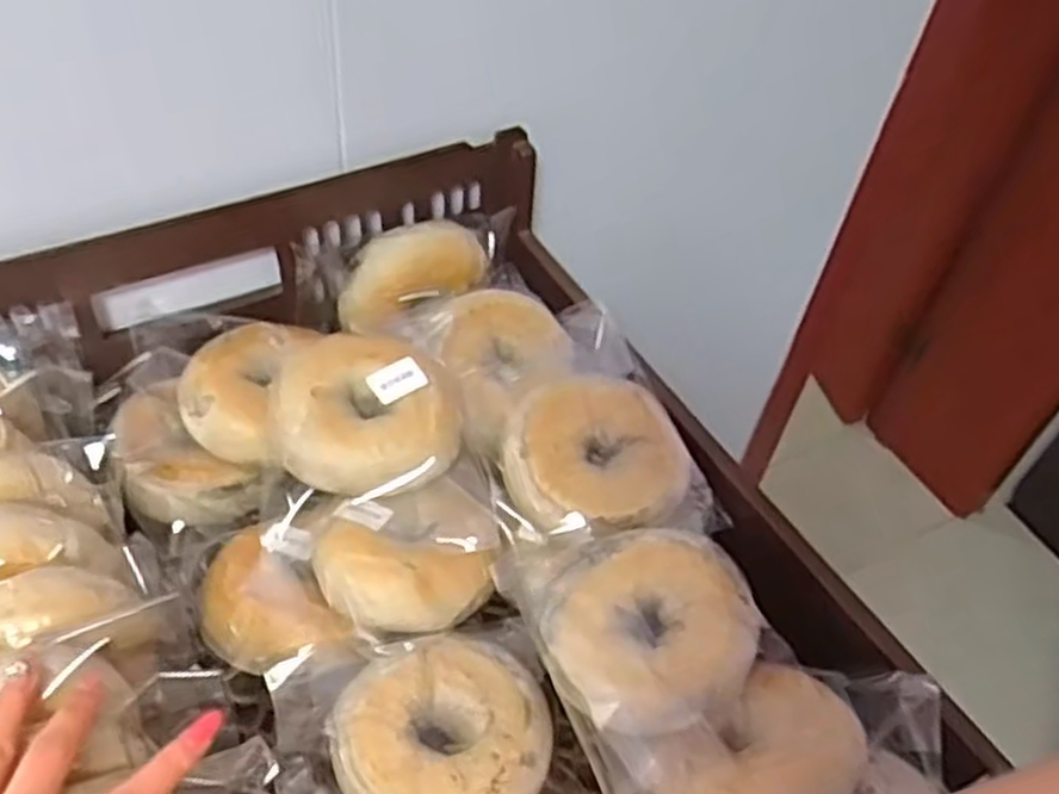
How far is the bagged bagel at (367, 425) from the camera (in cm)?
54.0
